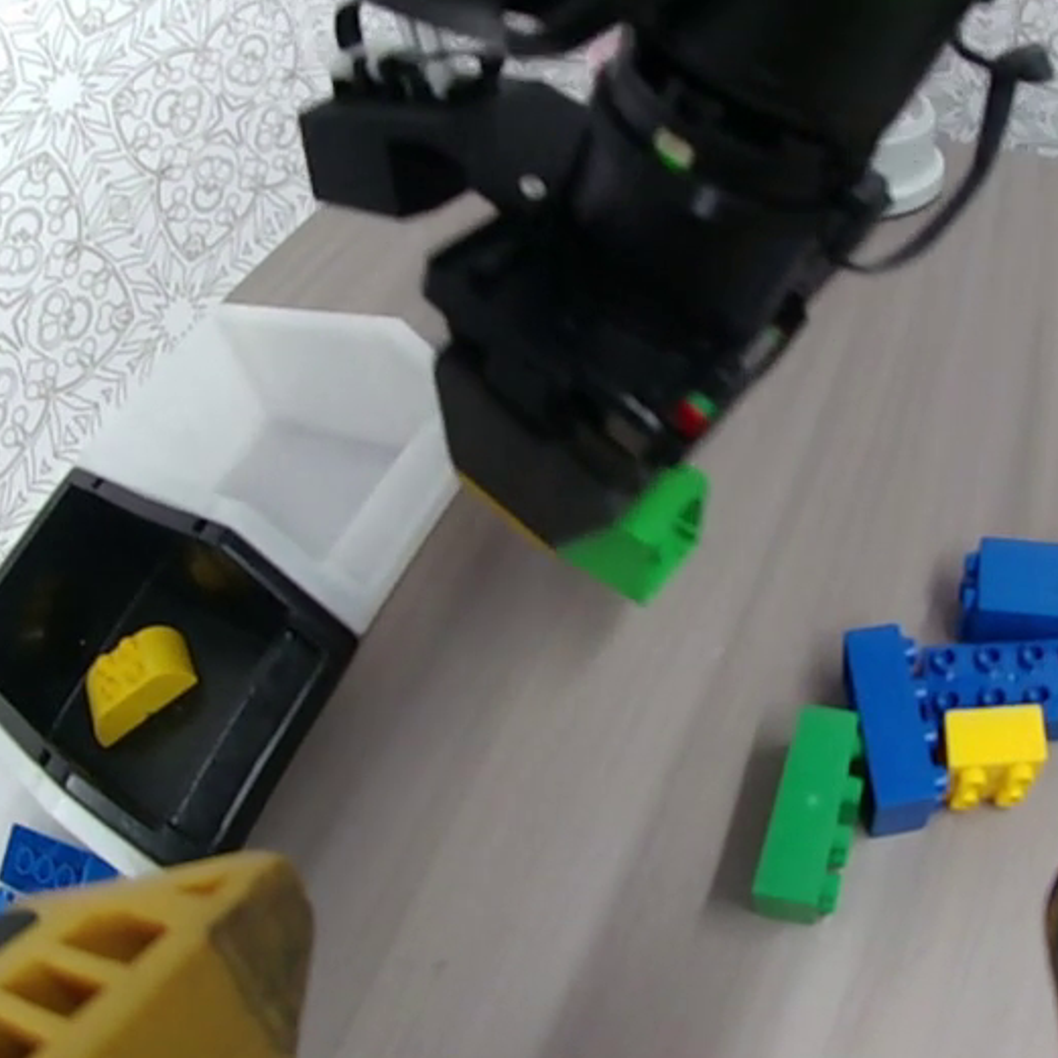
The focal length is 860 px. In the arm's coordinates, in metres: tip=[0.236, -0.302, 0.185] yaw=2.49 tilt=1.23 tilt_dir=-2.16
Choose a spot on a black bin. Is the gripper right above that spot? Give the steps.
Black bin: at (110, 561)
Spot straight below the gripper: (758, 1053)
Error right in the picture: about -0.303 m
Error up in the picture: about 0.199 m
Picture right, in the arm's axes = (cos(yaw), sin(yaw)) = (cos(2.49), sin(2.49)) = (-0.795, 0.606)
Picture up, in the arm's axes = (-sin(yaw), cos(yaw)) = (-0.606, -0.795)
Move = error right * picture right + error up * picture up = -0.303 * (-0.795, 0.606) + 0.199 * (-0.606, -0.795) = (0.120, -0.342) m
Goal = tip + move = (0.236, -0.302) + (0.120, -0.342) = (0.356, -0.644) m
Length of the move = sqrt(0.120^2 + (-0.342)^2) = 0.362 m
Lined up (within 0.02 m)? 0.362 >= 0.02, so no
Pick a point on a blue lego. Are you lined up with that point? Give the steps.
Blue lego: at (878, 656)
Spot straight below the gripper: (758, 1053)
Error right in the picture: about 0.048 m
Error up in the picture: about 0.121 m
Picture right, in the arm's axes = (cos(yaw), sin(yaw)) = (cos(2.49), sin(2.49)) = (-0.795, 0.606)
Picture up, in the arm's axes = (-sin(yaw), cos(yaw)) = (-0.606, -0.795)
Move = error right * picture right + error up * picture up = 0.048 * (-0.795, 0.606) + 0.121 * (-0.606, -0.795) = (-0.111, -0.067) m
Goal = tip + move = (0.236, -0.302) + (-0.111, -0.067) = (0.125, -0.369) m
Length of the move = sqrt((-0.111)^2 + (-0.067)^2) = 0.130 m
Lined up (within 0.02 m)? 0.130 >= 0.02, so no
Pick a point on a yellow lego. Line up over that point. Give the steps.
Yellow lego: at (996, 750)
Spot straight below the gripper: (758, 1053)
Error right in the picture: about 0.080 m
Error up in the picture: about 0.081 m
Picture right, in the arm's axes = (cos(yaw), sin(yaw)) = (cos(2.49), sin(2.49)) = (-0.795, 0.606)
Picture up, in the arm's axes = (-sin(yaw), cos(yaw)) = (-0.606, -0.795)
Move = error right * picture right + error up * picture up = 0.080 * (-0.795, 0.606) + 0.081 * (-0.606, -0.795) = (-0.113, -0.016) m
Goal = tip + move = (0.236, -0.302) + (-0.113, -0.016) = (0.123, -0.318) m
Length of the move = sqrt((-0.113)^2 + (-0.016)^2) = 0.114 m
Lined up before moving (within 0.02 m)? 0.114 >= 0.02, so no
